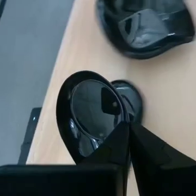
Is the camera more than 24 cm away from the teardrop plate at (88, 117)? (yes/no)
no
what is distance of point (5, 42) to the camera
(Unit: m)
It's roughly 1.688 m from the lens.
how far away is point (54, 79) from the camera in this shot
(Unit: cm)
That's 22.5 cm.
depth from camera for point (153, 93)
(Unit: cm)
Estimated at 18.5 cm.
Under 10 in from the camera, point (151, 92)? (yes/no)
yes
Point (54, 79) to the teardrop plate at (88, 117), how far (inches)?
About 5.0 in apart.
